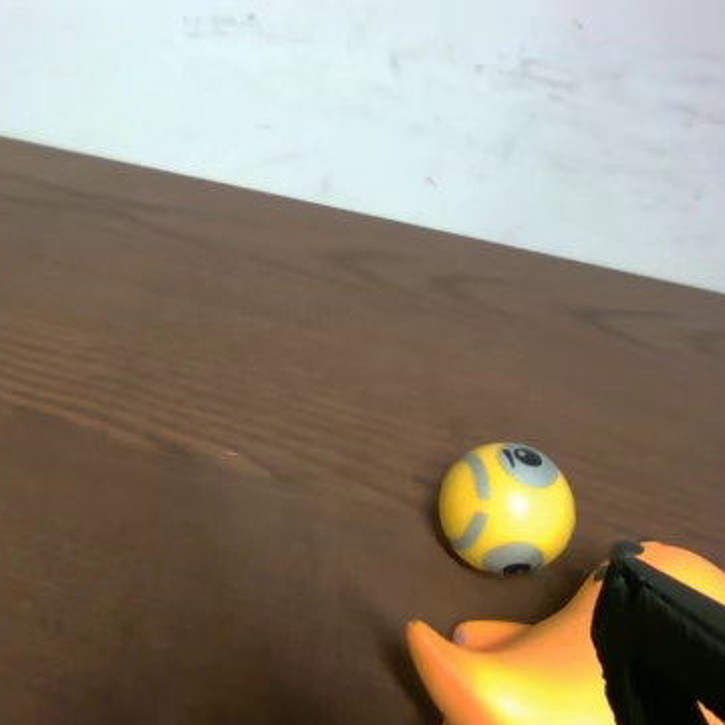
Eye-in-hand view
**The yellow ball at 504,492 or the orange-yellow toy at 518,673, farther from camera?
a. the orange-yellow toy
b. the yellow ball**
b

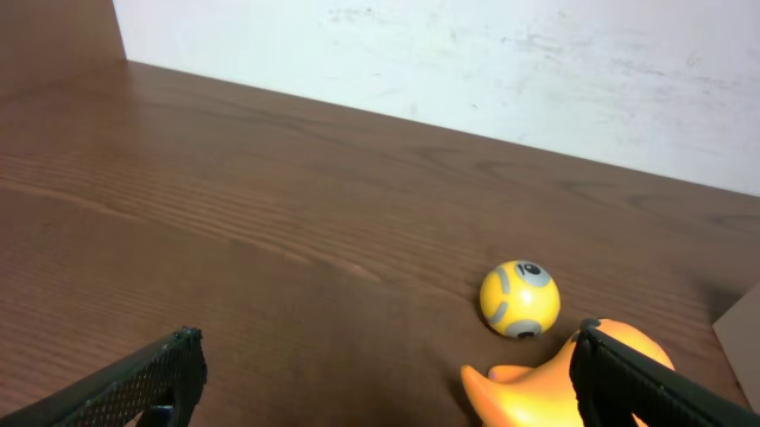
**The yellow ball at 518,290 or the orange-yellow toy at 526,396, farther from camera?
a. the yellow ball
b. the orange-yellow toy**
a

